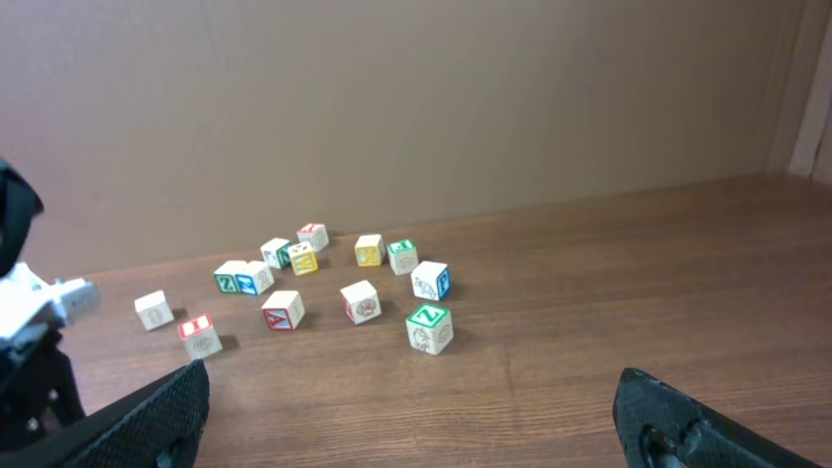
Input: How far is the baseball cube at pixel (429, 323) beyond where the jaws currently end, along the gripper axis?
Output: 0.232 metres
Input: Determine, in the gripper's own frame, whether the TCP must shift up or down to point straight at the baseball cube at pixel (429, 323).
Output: down
